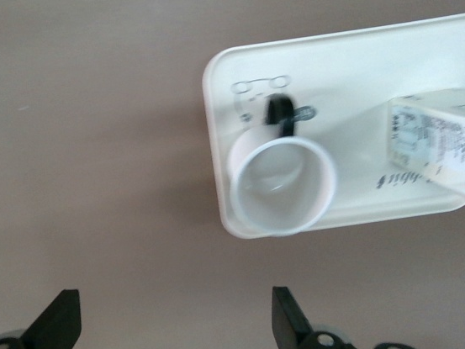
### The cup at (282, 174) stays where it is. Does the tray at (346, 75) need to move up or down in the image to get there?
Down

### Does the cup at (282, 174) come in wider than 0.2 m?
No

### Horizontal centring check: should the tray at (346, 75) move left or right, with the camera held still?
Left

